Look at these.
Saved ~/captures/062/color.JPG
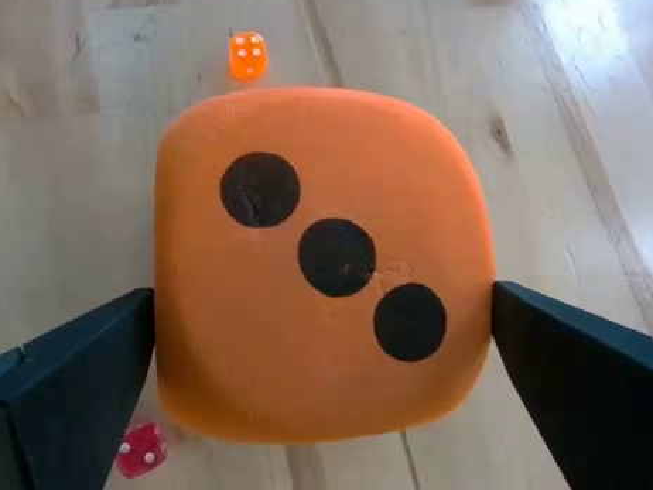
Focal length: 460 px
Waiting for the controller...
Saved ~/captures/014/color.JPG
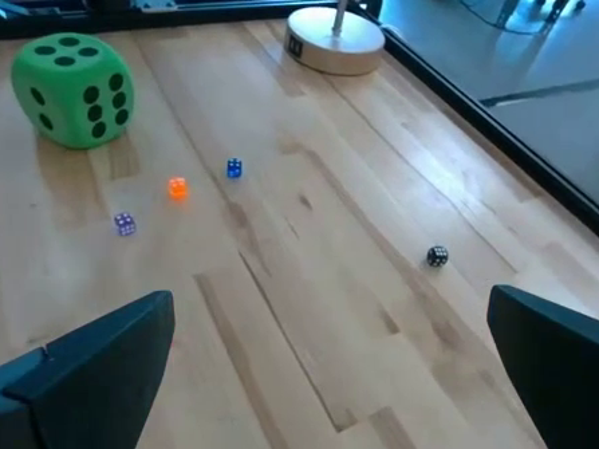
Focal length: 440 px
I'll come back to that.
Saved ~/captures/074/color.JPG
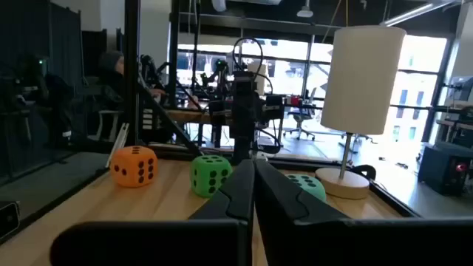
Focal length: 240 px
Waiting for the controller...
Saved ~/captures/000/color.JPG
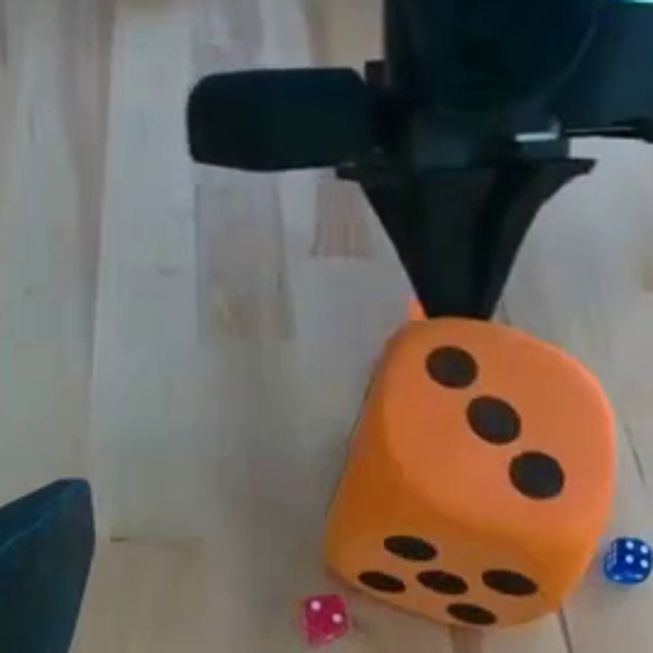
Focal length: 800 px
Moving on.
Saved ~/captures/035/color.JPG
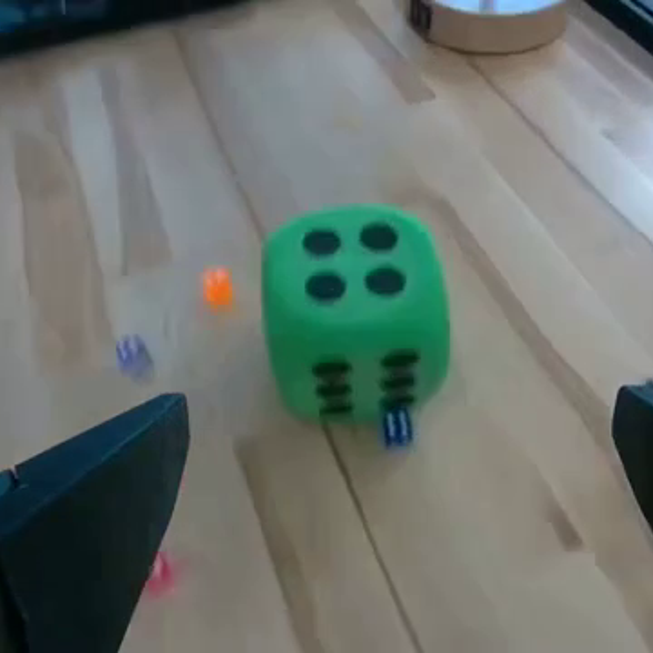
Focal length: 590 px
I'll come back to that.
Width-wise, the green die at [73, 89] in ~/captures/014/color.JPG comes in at 10.4 cm.
